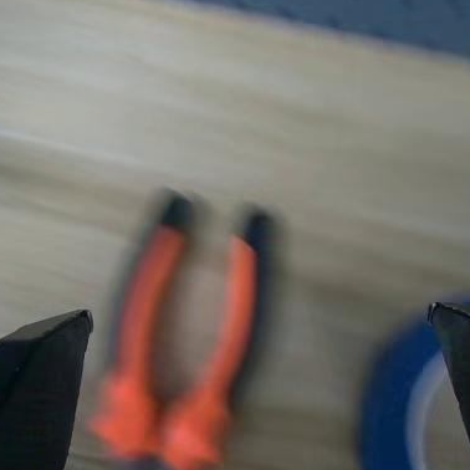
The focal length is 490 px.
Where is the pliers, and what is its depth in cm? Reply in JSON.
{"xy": [162, 446], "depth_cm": 16.0}
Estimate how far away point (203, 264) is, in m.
0.191
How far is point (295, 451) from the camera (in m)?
0.171
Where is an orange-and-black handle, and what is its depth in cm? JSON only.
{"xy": [126, 424], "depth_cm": 15.7}
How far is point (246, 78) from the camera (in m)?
0.227
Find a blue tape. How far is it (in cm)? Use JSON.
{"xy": [386, 456], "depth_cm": 17.0}
